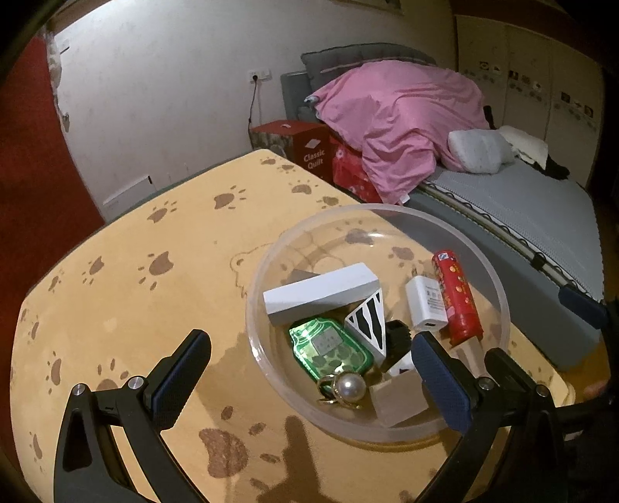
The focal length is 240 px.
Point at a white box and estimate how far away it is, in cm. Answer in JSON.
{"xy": [291, 303], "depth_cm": 17.6}
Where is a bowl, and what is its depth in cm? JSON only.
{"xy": [394, 240], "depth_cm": 26.0}
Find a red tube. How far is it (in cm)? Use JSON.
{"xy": [465, 325], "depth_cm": 15.4}
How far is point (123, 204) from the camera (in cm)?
123.6
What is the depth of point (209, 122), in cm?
129.5
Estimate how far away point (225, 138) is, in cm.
142.8
